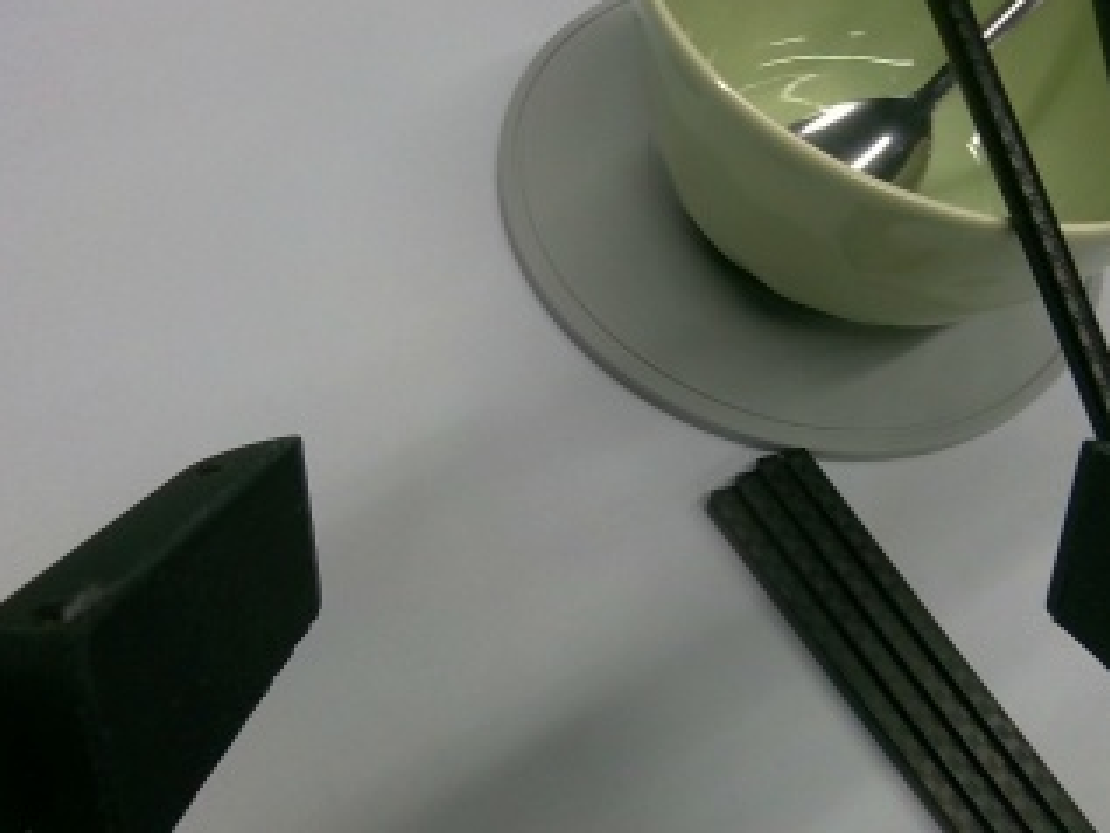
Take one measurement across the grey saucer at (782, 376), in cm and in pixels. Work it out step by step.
Actual size ~ 13.8 cm
Opposite edges: (512, 109), (960, 440)
Size in the image = sqrt((960 - 512)**2 + (440 - 109)**2) = 557 px
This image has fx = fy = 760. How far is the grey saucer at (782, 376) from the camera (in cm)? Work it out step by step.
Depth = focal length * actual size / size in the image = 760 * 13.8 / 557 = 18.8 cm
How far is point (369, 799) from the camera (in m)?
0.134
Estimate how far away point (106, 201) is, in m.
0.181
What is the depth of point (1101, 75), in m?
0.172
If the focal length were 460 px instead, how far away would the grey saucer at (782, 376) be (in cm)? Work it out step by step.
Depth = focal length * actual size / size in the image = 460 * 13.8 / 557 = 11.4 cm
